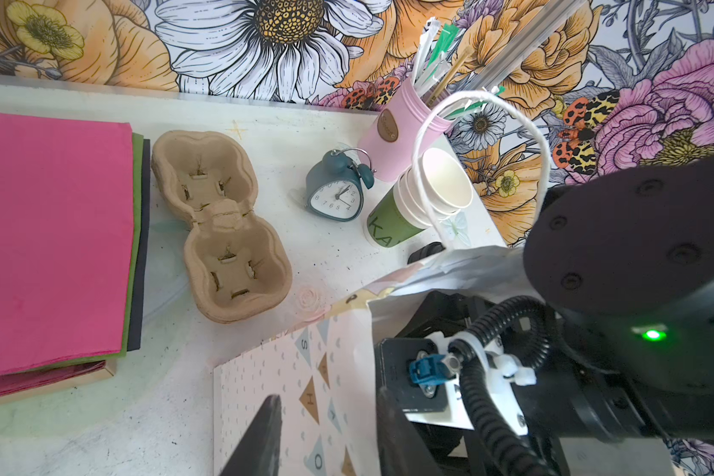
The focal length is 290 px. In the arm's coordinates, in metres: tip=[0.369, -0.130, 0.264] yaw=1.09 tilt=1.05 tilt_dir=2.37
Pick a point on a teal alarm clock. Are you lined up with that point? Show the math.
Teal alarm clock: pixel (336, 177)
Spot straight below the gripper: (224, 419)
Gap right in the image ≈ 0.099 m
Gap up in the image ≈ 0.274 m
Image right, in the arm's axes = (cos(yaw), sin(yaw)) = (cos(1.09), sin(1.09)) = (0.462, 0.887)
Image up, in the arm's axes = (-sin(yaw), cos(yaw)) = (-0.887, 0.462)
Move = gap right · image right + gap up · image up = 0.099 · (0.462, 0.887) + 0.274 · (-0.887, 0.462) = (-0.197, 0.214) m
Goal = tip + move = (0.369, -0.130) + (-0.197, 0.214) = (0.172, 0.084) m
Length of the move = √((-0.197)² + 0.214²) = 0.291 m
Lined up (within 0.02 m)? 0.291 ≥ 0.02, so no
